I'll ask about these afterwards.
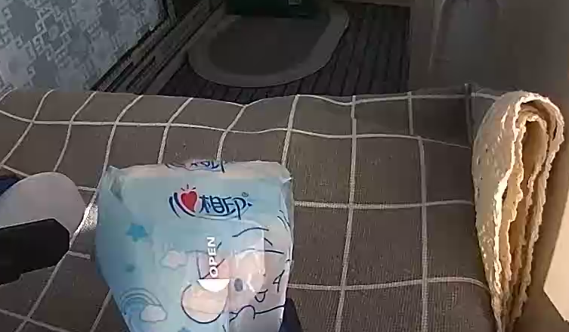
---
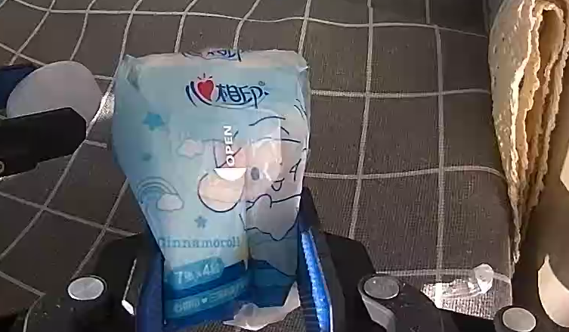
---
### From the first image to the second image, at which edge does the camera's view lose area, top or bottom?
Top.

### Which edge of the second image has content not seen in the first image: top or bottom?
Bottom.

